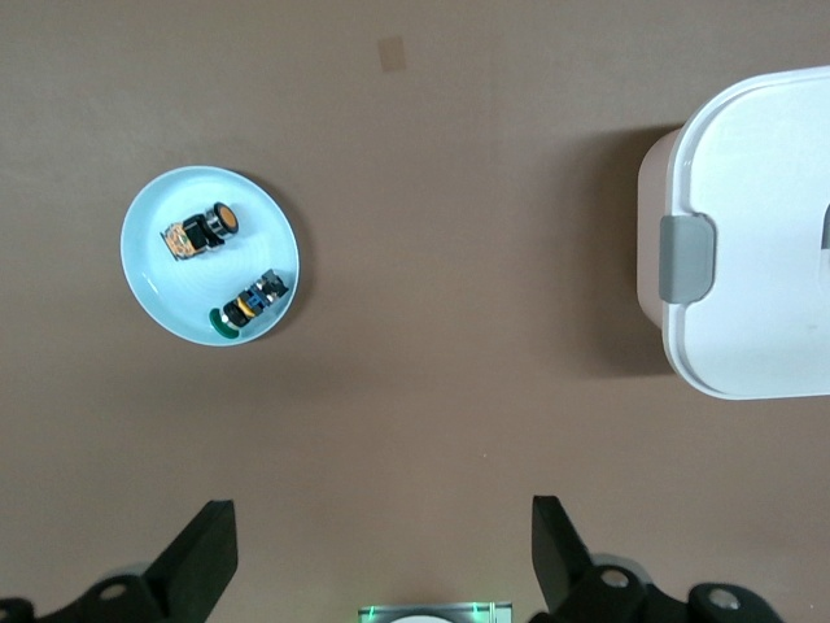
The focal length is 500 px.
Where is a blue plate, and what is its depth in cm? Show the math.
Pixel: (179, 291)
Endpoints: (142, 189), (276, 323)
Size in pixels = sqrt((276 - 142)^2 + (323 - 189)^2) = 190 px
True size: about 18.6 cm
Depth = focal length * true size / size in pixels = 500 * 18.6 / 190 = 48.9 cm
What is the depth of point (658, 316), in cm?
43.1
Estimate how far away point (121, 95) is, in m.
0.49
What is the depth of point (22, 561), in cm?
63.7
